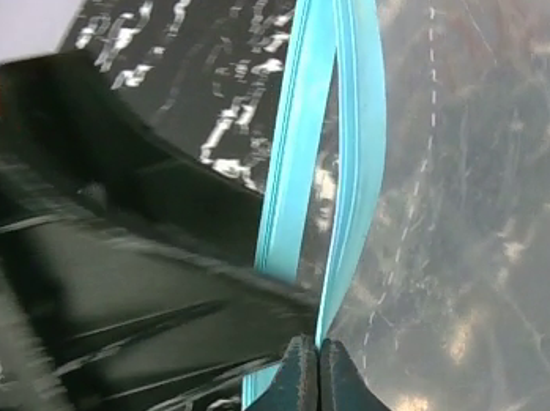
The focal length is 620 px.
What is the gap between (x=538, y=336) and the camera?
0.963 feet

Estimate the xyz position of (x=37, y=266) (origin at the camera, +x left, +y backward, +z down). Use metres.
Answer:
(0.061, -0.162, 0.016)

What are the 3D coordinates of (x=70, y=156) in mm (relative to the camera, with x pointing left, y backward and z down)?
(63, -201, -15)

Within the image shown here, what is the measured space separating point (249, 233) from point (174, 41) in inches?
12.18

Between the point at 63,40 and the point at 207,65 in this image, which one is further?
the point at 63,40

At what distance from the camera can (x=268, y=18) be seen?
0.463 metres

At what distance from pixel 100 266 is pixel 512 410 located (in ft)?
0.742

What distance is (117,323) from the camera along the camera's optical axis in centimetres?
16.8

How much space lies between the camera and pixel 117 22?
0.551 metres

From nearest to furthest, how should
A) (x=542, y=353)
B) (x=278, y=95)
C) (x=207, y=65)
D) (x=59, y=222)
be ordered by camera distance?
1. (x=59, y=222)
2. (x=542, y=353)
3. (x=278, y=95)
4. (x=207, y=65)

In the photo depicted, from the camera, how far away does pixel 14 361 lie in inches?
6.25

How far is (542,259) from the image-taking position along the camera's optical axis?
0.303 metres

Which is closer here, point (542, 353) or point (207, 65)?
point (542, 353)

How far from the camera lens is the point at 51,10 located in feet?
1.974

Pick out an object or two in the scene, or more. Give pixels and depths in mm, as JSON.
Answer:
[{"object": "bag", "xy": [509, 268], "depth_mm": 310}]

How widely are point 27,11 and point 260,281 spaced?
519 mm

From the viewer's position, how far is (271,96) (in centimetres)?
44.0

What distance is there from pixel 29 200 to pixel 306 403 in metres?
0.093
